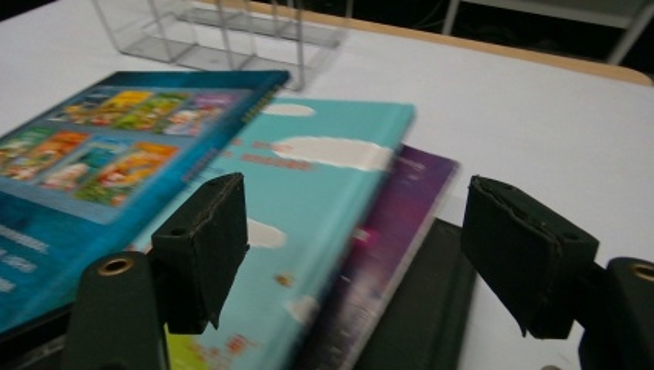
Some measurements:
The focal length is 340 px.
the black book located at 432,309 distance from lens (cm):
15.4
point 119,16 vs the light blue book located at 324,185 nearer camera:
light blue book located at 324,185
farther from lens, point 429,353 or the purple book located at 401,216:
purple book located at 401,216
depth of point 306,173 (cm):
17.2
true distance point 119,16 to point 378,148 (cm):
35.1
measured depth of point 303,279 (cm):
12.7
